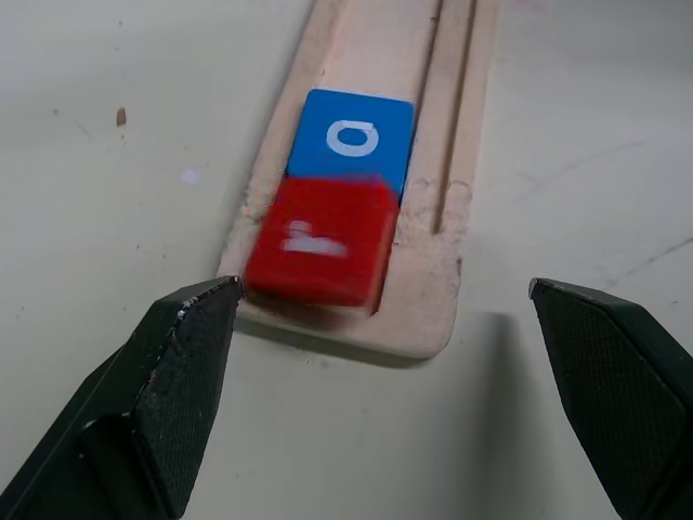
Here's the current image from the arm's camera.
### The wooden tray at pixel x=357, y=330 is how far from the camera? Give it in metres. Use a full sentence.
The camera is separated from the wooden tray at pixel x=357, y=330 by 0.102 metres.

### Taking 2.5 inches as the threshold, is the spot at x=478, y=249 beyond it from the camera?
yep

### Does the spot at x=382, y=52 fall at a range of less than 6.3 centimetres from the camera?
nope

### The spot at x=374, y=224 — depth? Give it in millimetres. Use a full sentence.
Relative to the camera, the spot at x=374, y=224 sits at a depth of 100 millimetres.

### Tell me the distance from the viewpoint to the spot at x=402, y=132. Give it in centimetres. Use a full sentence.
The spot at x=402, y=132 appears at a camera distance of 11.3 centimetres.

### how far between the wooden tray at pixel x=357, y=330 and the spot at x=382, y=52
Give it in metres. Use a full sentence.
The actual distance between the wooden tray at pixel x=357, y=330 and the spot at x=382, y=52 is close to 0.090 metres.

